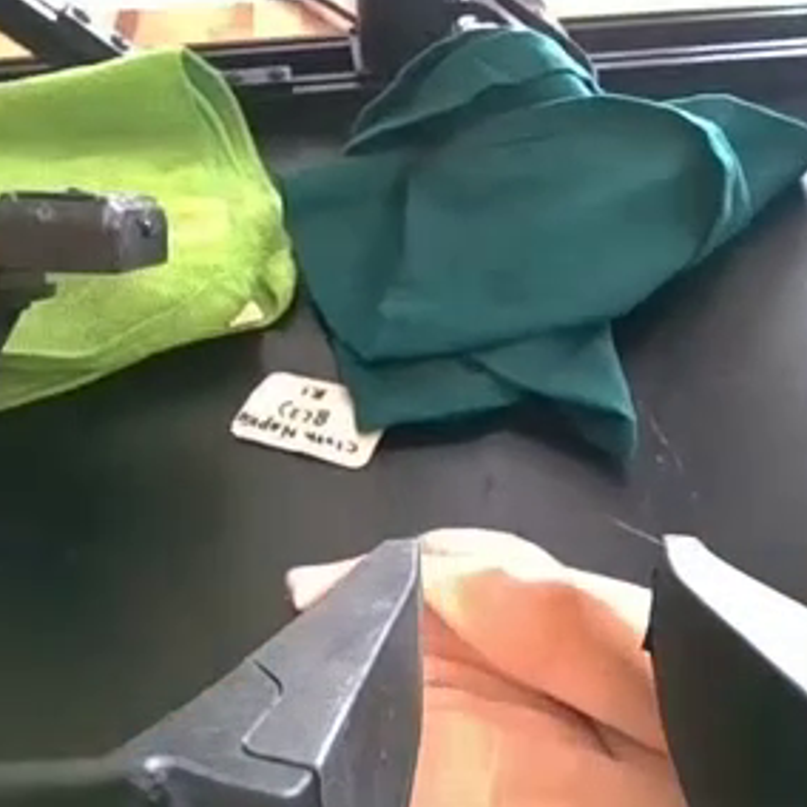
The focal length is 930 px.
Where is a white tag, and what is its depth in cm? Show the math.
Position in the image: (305, 419)
Endpoints: (249, 401), (378, 435)
Size in pixels = √((378 - 249)² + (435 - 401)²) = 133 px
True size ≈ 4.7 cm
Distance = focal length · true size / size in pixels = 930 · 4.7 / 133 = 32.9 cm
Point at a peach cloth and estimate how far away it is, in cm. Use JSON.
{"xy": [524, 731], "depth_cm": 20.1}
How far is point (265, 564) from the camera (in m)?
0.270
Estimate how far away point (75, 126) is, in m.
0.392
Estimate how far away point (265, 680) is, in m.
0.071
